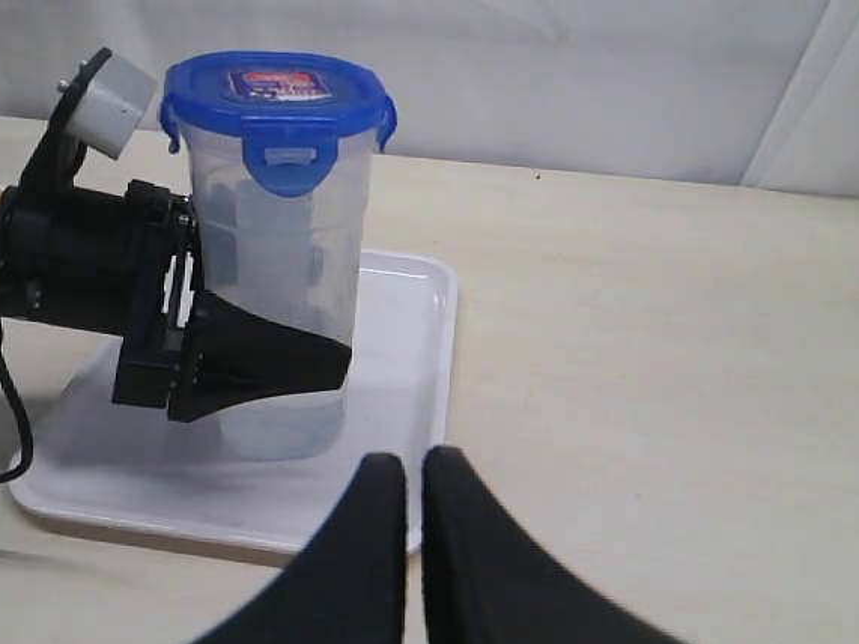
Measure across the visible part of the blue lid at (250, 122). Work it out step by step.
Real span ≈ 8.9 cm
Edge pixels: (159, 118), (394, 129)
Apparent span = √((394 - 159)² + (129 - 118)²) = 235 px
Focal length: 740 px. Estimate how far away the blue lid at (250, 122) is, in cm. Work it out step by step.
Distance from the camera = focal length × real span / apparent span = 740 × 8.9 / 235 = 28.0 cm
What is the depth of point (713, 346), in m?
0.50
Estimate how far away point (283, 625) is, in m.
0.07
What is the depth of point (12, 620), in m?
0.30
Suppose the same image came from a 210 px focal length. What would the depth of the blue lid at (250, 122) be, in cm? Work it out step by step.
Distance from the camera = focal length × real span / apparent span = 210 × 8.9 / 235 = 8.0 cm
